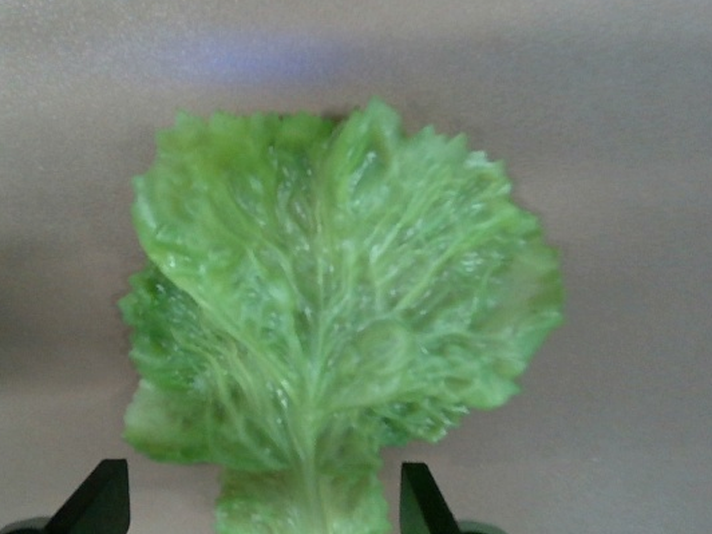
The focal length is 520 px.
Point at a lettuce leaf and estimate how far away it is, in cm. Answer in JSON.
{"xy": [333, 355], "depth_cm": 13.3}
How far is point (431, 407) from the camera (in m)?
0.157
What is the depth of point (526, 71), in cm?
12.5
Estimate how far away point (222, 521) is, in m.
0.159
